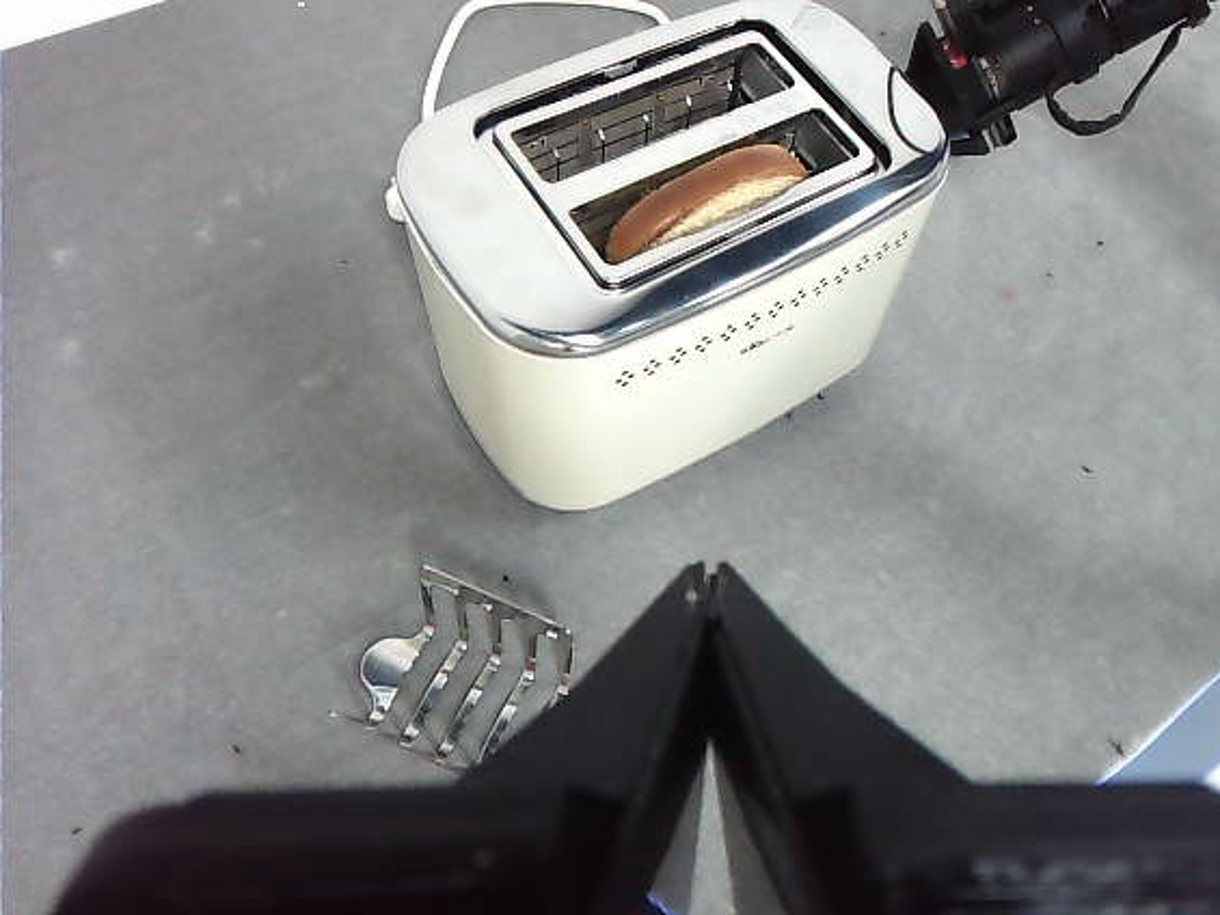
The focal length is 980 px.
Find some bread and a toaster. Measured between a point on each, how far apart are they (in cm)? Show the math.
Bread: at (741, 180), depth ≈ 42.7 cm
Toaster: at (597, 374), depth ≈ 40.8 cm
Gap across the image ≈ 10.5 cm
Depth gap = 42.7 − 40.8 = 1.9 cm
Distance = √(gap across the image² + depth gap²) = √(10.5² + 1.9²) = 10.7 cm
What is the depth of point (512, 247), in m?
0.408
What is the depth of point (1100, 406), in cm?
61.9
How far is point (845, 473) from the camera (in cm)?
57.5
